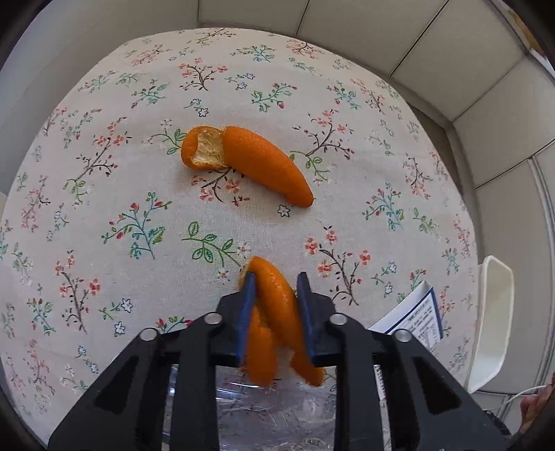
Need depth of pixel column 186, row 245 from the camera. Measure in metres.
0.129 m.

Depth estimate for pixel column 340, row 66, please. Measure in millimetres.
219 mm.

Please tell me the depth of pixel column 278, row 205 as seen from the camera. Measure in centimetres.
15.1 cm.

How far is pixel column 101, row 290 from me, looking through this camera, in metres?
0.105 m.

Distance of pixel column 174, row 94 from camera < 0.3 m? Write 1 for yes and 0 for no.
1

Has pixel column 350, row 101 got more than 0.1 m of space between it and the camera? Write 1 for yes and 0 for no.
1

